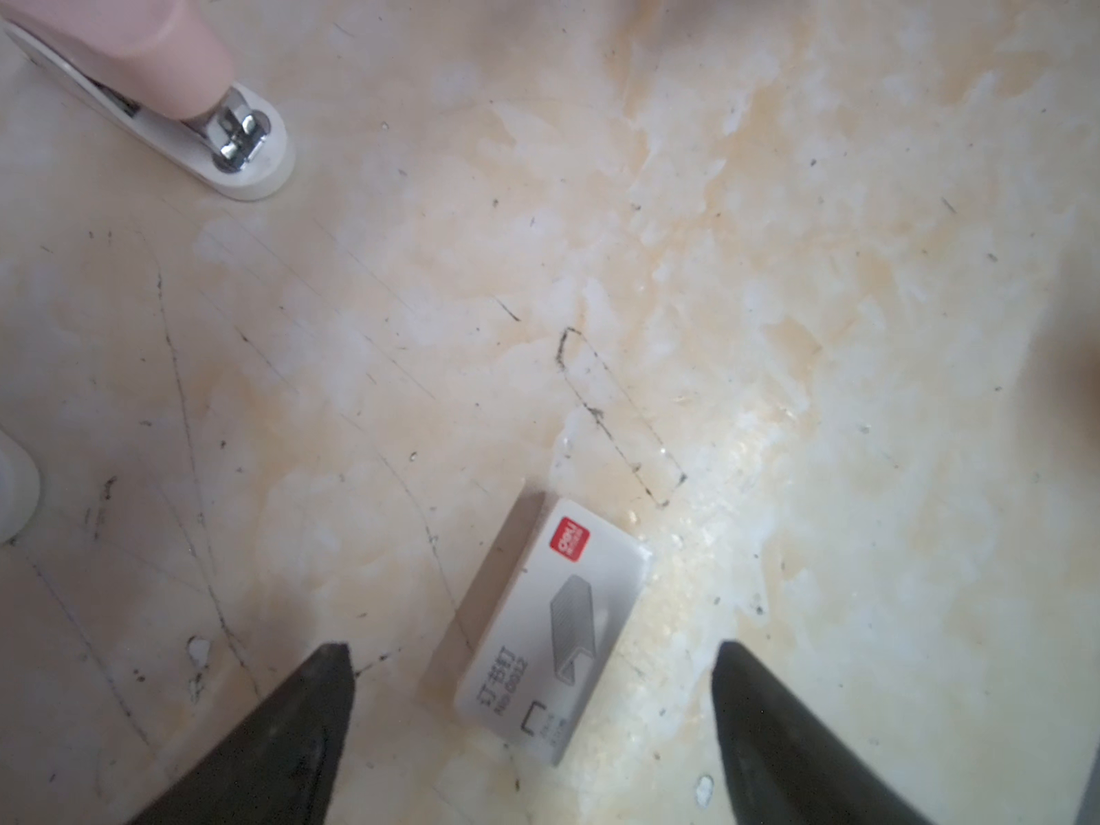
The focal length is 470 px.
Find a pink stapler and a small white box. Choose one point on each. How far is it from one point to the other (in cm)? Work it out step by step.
Pink stapler: pixel (137, 56), depth ≈ 9.6 cm
Small white box: pixel (581, 571), depth ≈ 12.1 cm
Difference across the image ≈ 14.4 cm
Depth difference = 12.1 - 9.6 = 2.5 cm
Total distance = √(difference across the image² + depth difference²) = √(14.4² + 2.5²) = 14.6 cm
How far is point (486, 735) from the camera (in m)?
0.129
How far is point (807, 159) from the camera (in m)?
0.157
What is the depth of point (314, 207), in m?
0.140
